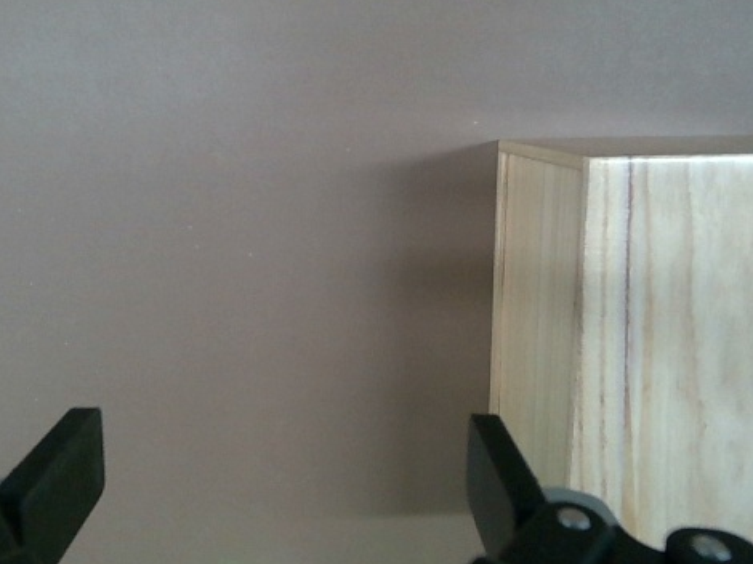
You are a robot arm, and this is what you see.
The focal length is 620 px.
**Question:** lateral delta fingertips to the block @ (664, 295)
I need it in mm. Use a full sentence.
**Answer:** With respect to the gripper tips, the lateral displacement of the block @ (664, 295) is 242 millimeters to the right.

**Question:** How far ahead of the fingertips is the block @ (664, 295), measured along the gripper's pointing direction, in mm? Use a full sentence.
**Answer:** The remaining forward travel before the fingers are even with the block @ (664, 295) is 259 millimeters.

